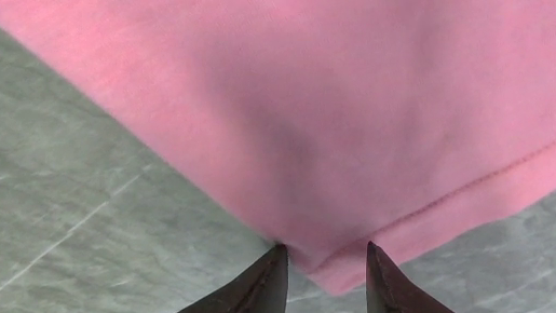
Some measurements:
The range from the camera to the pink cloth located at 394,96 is 11 centimeters.
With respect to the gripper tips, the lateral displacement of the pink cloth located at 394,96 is 2 centimeters right.
